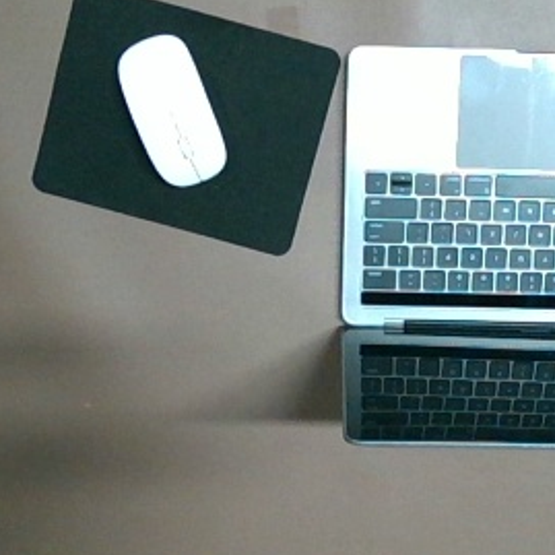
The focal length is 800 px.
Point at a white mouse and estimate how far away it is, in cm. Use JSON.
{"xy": [161, 85], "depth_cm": 58.9}
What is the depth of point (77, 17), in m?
0.602
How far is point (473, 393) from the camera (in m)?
0.506
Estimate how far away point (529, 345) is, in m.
0.595
